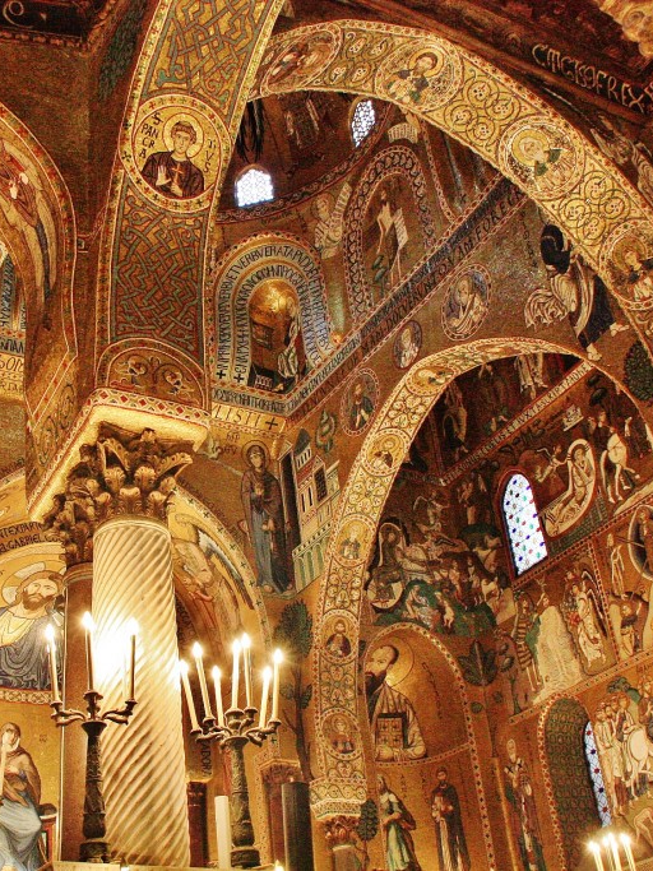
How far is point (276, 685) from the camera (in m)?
5.02
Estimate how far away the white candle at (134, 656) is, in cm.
484.4
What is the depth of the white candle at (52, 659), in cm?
523.8
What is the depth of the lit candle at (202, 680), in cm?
518.4
